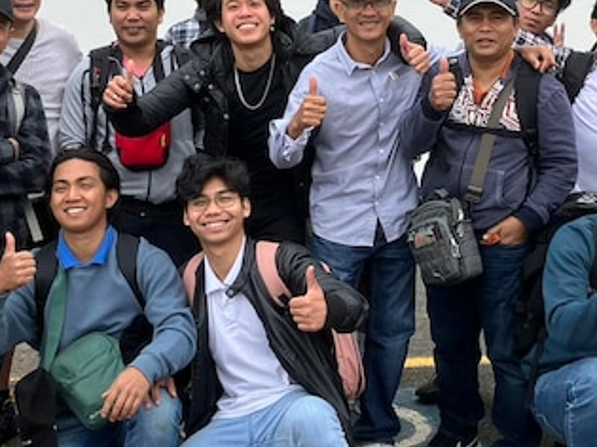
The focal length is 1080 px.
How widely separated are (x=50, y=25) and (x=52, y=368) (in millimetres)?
1429

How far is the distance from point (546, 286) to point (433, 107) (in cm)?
67

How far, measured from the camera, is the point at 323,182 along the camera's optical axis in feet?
12.0

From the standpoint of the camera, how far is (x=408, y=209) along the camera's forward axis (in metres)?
3.66

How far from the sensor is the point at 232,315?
3306 millimetres

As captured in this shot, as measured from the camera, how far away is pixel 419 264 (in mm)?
3427

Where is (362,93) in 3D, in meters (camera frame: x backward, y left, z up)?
(-3.54, -0.21, 0.43)

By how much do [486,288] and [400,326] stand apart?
343mm

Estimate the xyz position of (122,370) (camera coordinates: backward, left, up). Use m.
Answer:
(-3.26, 0.52, -0.43)

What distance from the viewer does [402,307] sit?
375 centimetres

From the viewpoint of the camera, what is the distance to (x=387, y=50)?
11.9 feet

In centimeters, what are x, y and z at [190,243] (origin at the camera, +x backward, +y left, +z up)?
(-378, 37, -6)

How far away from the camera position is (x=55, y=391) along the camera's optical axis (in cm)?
325

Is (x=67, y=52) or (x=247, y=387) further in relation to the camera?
(x=67, y=52)

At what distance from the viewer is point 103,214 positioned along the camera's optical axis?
3.28m

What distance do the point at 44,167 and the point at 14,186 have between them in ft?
0.36

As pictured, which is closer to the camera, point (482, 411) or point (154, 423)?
point (154, 423)

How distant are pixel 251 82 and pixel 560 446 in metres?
1.69

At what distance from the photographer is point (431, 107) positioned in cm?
341

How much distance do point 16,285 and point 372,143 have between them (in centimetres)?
124
